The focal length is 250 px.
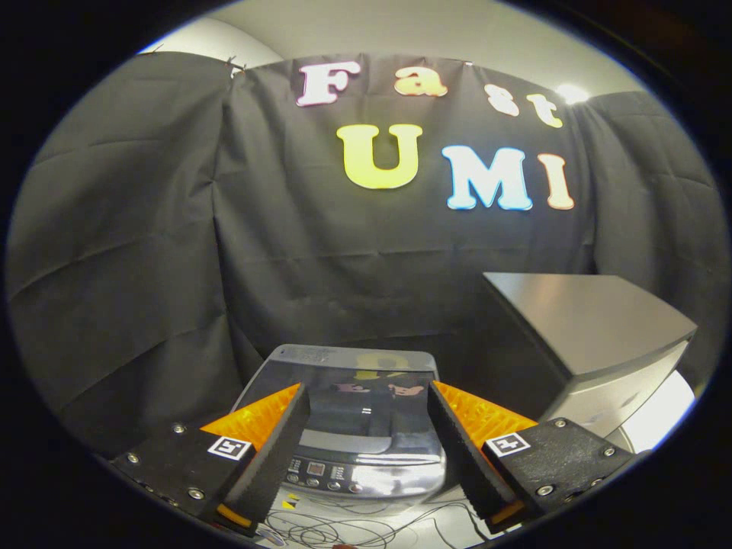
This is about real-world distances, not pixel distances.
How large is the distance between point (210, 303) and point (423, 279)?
0.806m

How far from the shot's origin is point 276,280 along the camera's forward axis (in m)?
0.885

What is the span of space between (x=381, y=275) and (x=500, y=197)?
62.1 cm

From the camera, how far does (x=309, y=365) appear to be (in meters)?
0.495

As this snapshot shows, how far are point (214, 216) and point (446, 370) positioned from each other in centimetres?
120.6

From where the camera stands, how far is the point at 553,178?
0.820 metres

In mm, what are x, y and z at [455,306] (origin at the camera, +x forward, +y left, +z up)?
(981, -371, -148)

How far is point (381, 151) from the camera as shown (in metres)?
0.862

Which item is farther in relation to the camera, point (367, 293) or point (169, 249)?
point (367, 293)

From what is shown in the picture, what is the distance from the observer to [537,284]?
375 mm

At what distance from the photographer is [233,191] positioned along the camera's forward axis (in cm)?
75.2

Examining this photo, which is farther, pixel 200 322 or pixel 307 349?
pixel 200 322

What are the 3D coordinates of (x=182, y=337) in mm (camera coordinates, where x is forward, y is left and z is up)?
(650, 621, -233)

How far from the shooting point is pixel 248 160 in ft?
2.419

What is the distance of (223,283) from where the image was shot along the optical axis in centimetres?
81.1

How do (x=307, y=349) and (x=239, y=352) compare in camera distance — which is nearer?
(x=307, y=349)

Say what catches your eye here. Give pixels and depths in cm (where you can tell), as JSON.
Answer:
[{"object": "grey box-shaped cabinet", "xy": [594, 328]}, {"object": "small silver top-loading washing machine", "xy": [342, 381], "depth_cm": 46.2}]

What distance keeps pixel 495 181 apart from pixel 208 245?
1.121 meters
